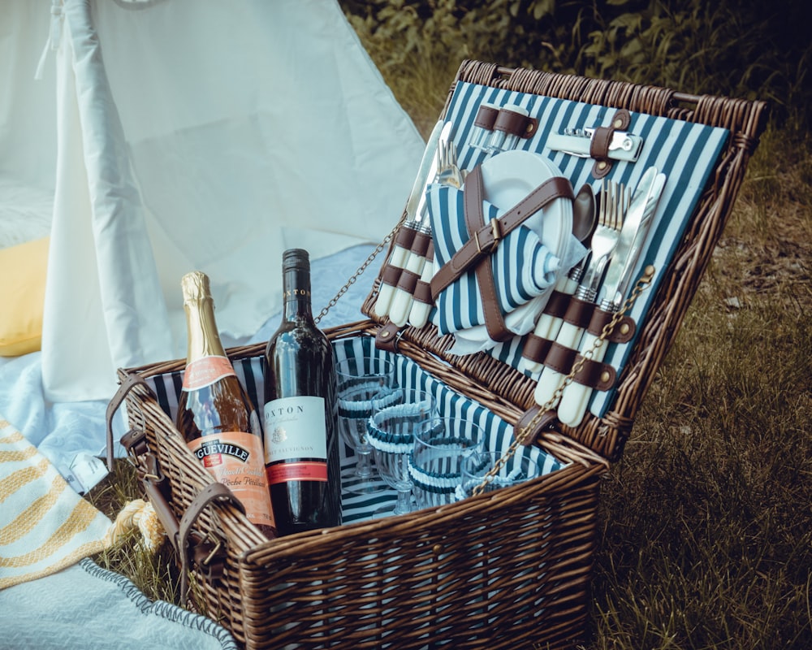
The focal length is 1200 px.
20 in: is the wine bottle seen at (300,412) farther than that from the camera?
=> Yep
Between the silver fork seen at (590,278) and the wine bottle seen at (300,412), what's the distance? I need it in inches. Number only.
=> 11.1
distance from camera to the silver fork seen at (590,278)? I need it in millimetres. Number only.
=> 1049
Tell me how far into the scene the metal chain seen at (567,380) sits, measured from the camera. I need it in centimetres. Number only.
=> 104.2
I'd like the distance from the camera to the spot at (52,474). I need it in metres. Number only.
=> 1.352
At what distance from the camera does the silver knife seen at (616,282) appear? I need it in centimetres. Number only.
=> 103.0
